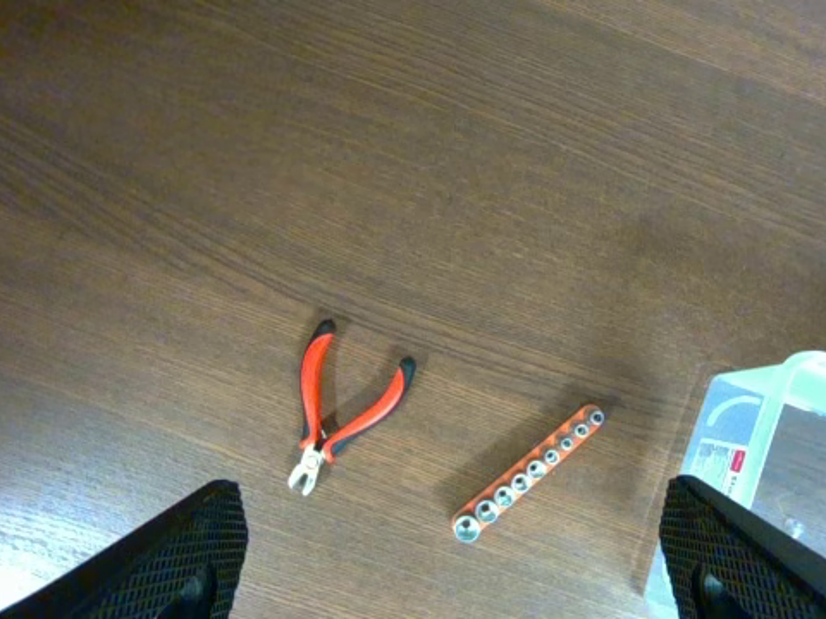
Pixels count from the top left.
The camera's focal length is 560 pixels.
- In which direction and by how much should the end effector translate sideways to align with the orange socket rail, in cm? Roughly is fine.
- Right by 5 centimeters.
- Euclidean distance, fingertips → the pliers, in cm? Roughly is fine.
- 28 centimeters.
- How far should I advance the hand so its fingertips are level with the orange socket rail, in cm? Roughly is fine.
- 21 centimeters.
